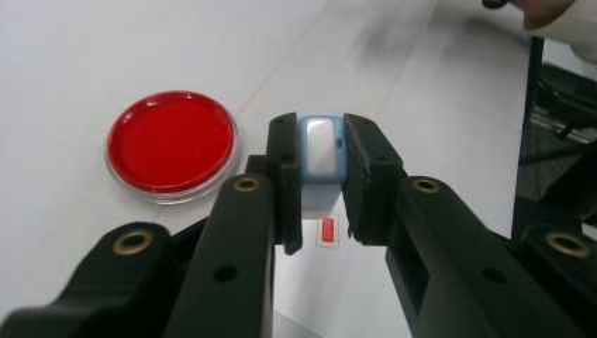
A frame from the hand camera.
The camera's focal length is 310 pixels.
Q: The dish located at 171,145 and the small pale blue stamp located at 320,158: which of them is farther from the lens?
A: dish
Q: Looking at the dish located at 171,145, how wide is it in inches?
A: 2.9
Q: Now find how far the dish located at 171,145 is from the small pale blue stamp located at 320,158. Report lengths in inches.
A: 4.8
